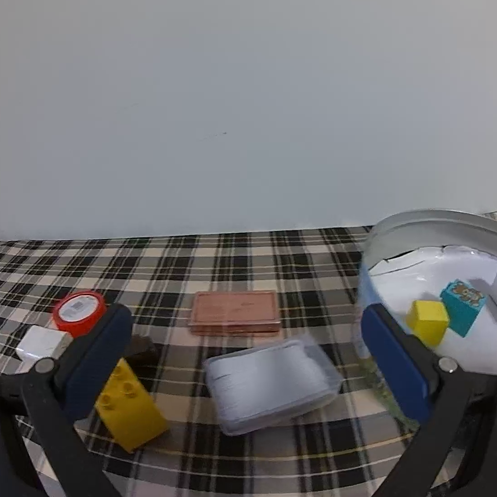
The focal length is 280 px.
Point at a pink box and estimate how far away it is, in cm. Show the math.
Pixel: (235, 313)
Edges: (190, 314), (280, 312)
Apparent span = sqrt((280 - 190)^2 + (314 - 312)^2) = 90 px
Physical span: about 7.3 cm
Distance = focal length * physical span / apparent span = 280 * 7.3 / 90 = 22.7 cm
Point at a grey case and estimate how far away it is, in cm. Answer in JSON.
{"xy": [272, 380], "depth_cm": 15.6}
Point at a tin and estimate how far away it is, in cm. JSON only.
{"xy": [476, 221], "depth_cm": 26.5}
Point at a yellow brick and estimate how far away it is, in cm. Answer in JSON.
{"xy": [130, 407], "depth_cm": 11.7}
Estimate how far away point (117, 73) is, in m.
0.295
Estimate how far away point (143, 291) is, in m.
0.272
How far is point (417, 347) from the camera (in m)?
0.071
